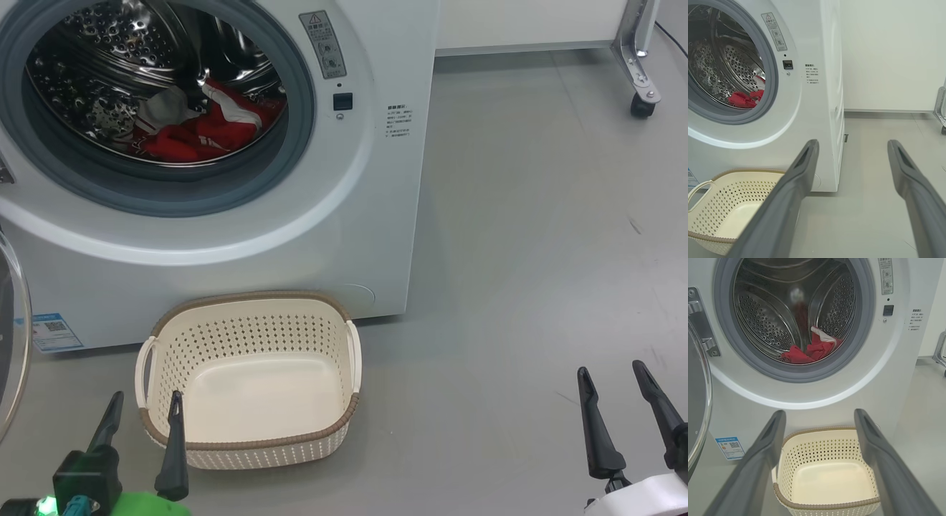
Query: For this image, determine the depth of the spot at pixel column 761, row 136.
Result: 539mm.
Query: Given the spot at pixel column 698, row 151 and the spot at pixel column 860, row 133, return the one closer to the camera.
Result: The spot at pixel column 698, row 151.
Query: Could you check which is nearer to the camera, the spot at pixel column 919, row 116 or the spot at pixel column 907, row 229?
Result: The spot at pixel column 907, row 229.
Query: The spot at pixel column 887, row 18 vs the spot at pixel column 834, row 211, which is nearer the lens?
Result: The spot at pixel column 834, row 211.
